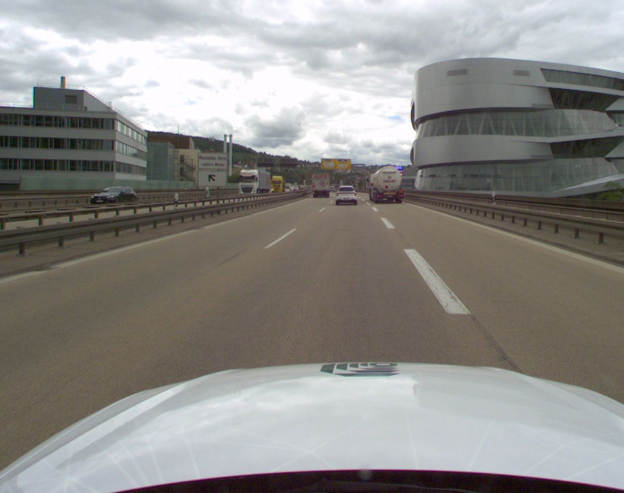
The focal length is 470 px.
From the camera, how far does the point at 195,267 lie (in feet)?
31.3

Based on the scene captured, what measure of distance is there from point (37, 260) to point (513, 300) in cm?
930

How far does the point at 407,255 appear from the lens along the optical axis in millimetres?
10408

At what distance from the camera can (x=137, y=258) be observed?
1095 centimetres

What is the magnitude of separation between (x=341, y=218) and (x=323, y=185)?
44.9 metres

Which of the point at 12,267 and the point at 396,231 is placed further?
the point at 396,231

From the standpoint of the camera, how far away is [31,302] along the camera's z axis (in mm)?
6959

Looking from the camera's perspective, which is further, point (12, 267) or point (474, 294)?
point (12, 267)

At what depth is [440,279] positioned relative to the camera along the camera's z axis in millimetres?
7716

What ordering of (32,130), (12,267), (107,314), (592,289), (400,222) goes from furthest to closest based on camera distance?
(32,130) → (400,222) → (12,267) → (592,289) → (107,314)

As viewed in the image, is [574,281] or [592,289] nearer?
[592,289]

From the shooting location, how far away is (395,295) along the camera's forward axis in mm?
6723

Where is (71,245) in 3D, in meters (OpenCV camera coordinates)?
(-6.04, -0.11, 12.68)

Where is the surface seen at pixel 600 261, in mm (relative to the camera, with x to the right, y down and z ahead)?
(5759, 291, 9000)

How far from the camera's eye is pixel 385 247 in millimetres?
11874

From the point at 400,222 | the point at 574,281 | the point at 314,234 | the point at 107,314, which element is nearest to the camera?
the point at 107,314

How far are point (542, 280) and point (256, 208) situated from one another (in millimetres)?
26056

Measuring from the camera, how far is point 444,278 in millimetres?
7821

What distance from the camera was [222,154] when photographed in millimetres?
25471

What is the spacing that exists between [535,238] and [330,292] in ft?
28.0

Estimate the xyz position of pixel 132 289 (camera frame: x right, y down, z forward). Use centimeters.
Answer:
(-274, 61, 770)

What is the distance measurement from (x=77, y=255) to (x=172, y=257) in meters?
2.21

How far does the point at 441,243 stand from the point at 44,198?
30590 mm
